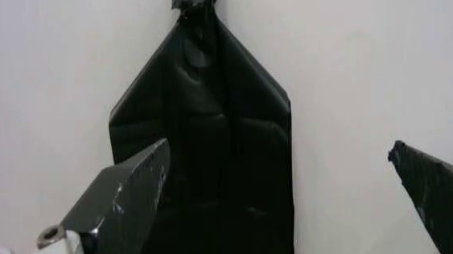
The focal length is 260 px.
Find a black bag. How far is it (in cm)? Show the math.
Location: (203, 95)
Opposite edges: (109, 131), (290, 126)
Apparent size = √((290 - 109)² + (131 - 126)²) = 181 px
Physical size ≈ 28.6 cm
Distance = focal length · physical size / apparent size = 260 · 28.6 / 181 = 41.1 cm
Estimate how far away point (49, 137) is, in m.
0.48
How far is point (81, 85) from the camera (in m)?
0.46
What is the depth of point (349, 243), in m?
0.47
